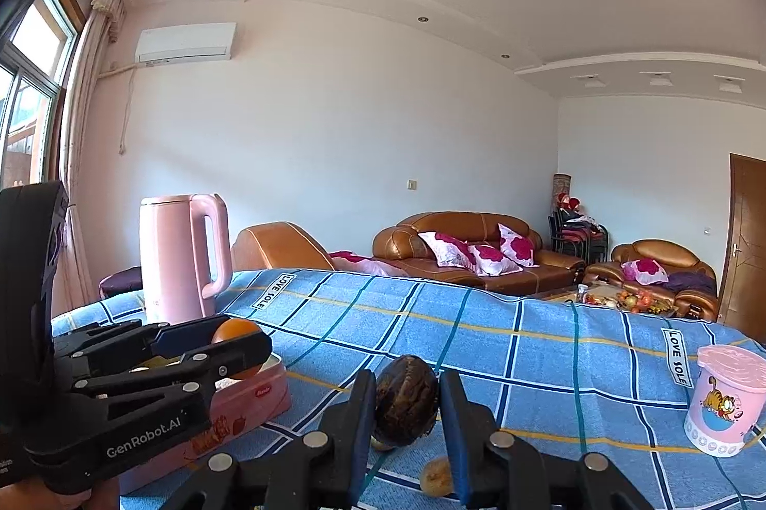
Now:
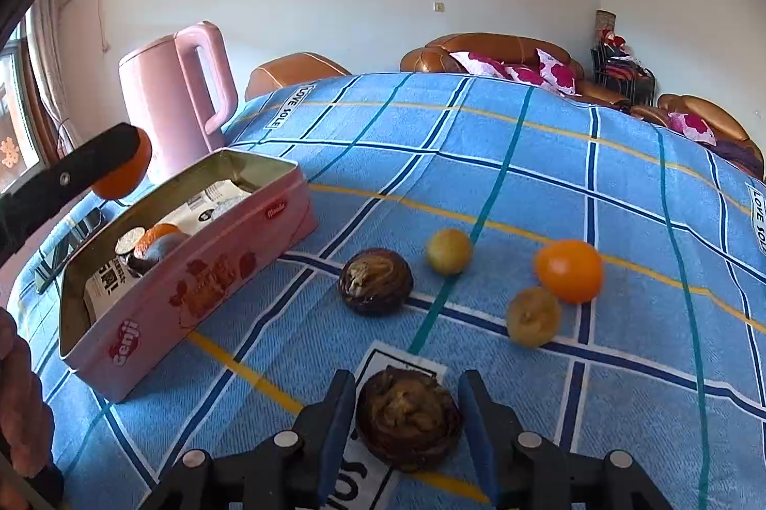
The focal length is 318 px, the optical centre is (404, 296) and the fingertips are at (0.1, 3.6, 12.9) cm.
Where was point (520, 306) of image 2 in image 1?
[428, 469]
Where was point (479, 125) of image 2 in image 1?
[422, 329]
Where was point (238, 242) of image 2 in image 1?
[234, 409]
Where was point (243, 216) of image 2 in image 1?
[240, 391]
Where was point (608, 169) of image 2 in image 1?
[526, 356]
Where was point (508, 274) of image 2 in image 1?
[429, 449]
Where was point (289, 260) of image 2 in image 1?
[269, 429]
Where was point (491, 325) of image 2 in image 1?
[410, 483]
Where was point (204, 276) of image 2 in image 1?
[207, 426]
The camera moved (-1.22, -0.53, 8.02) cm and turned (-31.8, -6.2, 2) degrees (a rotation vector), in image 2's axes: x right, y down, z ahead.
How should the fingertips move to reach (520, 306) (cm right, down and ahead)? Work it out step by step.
Same point in image 1: (428, 469)
Lens distortion: significant, but it mostly cancels in the depth
Without the rotation = (428, 469) rotated by (31.8, 6.2, -2) degrees = (461, 277)
Parallax in x = 461 - 520 = -59 px
Pixels from centre = 461 - 404 = 57 px
Depth = (focal length × move right - pixels from centre × move ahead) / parallax = (318 × (-1.22) - 57 × 8.02) / (-59) = (-387.96 - 457.14) / (-59) = -845.1 / (-59) = 14.3 cm
Right of the camera ≈ 5.5 cm
Down from the camera ≈ 0.5 cm
From the fingertips = (right, down, depth) - fingertips = (5.5, 0.5, 14.3) - (0.1, 3.6, 12.9) = (5.4, -3.1, 1.4) cm
Between the fingers? no
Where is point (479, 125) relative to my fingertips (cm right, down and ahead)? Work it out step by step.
Same point in image 1: (422, 329)
Lens distortion: too large to triangulate
Estimated depth ≈ 27.7 cm
Right of the camera ≈ 7.4 cm
Down from the camera ≈ -17.0 cm
From the fingertips = (right, down, depth) - fingertips = (7.4, -17.0, 27.7) - (0.1, 3.6, 12.9) = (7.3, -20.6, 14.8) cm
Between the fingers? no
